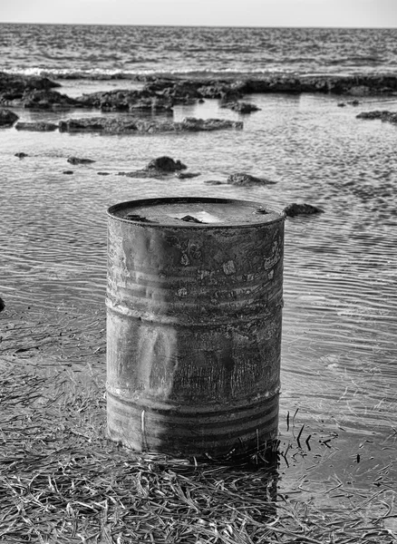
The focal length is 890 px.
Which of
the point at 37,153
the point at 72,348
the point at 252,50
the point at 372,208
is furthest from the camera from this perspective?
the point at 252,50

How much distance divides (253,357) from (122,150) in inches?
490

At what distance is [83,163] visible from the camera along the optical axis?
47.9 feet

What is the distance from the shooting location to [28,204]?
11164mm

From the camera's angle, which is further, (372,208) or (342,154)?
(342,154)

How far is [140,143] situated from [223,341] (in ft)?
43.9

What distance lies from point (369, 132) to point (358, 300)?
41.7ft

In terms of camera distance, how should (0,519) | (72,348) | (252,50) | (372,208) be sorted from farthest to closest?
(252,50) > (372,208) > (72,348) > (0,519)

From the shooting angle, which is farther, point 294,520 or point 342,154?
point 342,154

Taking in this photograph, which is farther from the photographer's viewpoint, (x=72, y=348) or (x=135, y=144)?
(x=135, y=144)

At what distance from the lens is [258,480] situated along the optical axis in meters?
4.16

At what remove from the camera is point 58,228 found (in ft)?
32.0

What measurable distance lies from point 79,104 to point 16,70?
1938cm

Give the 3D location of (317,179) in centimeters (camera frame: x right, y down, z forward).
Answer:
(180, -141, 1345)

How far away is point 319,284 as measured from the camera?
7625mm

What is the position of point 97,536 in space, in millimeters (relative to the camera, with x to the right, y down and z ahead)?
(-412, 1078, 3627)

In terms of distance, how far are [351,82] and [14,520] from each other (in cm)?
3390

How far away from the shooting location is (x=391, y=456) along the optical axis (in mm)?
4500

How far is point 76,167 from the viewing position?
14258mm

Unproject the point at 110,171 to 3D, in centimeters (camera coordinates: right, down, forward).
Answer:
(-137, -155, 1377)

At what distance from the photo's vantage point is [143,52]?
64062mm

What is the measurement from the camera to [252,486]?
13.4 ft

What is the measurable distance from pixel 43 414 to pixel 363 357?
2225 millimetres
